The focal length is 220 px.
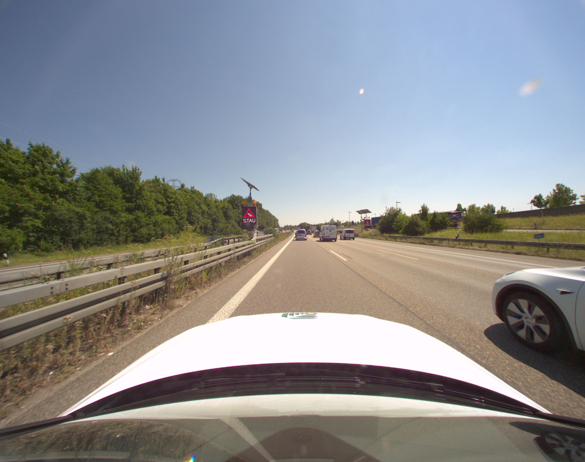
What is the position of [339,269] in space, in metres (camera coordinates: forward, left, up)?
(8.62, -1.67, -1.56)

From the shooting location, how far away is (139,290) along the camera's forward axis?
13.2ft

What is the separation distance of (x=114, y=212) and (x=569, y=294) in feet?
139

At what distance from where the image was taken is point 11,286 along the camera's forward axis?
4468 mm

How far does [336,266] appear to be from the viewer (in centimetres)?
961

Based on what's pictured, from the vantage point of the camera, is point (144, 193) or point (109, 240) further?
point (144, 193)

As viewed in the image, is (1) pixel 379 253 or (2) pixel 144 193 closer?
(1) pixel 379 253

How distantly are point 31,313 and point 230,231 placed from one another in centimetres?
7883

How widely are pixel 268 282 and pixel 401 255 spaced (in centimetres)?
1004

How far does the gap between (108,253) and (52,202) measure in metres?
7.98

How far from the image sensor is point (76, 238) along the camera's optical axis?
26.1 meters

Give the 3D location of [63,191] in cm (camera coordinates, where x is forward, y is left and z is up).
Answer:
(2616, 2788, 454)

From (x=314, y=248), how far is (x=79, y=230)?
28737mm

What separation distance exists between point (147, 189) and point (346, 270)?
45.9m

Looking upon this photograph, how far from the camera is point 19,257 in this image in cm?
2071

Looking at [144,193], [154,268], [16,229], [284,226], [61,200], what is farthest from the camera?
[284,226]

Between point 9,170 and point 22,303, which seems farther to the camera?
point 9,170

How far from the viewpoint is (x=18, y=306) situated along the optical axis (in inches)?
99.4

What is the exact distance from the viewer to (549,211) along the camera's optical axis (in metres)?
40.8

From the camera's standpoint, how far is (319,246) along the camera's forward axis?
2279cm

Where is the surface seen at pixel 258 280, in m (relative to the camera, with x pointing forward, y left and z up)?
(7.04, 1.21, -1.62)

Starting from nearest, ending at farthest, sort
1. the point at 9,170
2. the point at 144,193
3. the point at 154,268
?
the point at 154,268, the point at 9,170, the point at 144,193

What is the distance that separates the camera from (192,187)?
220 ft
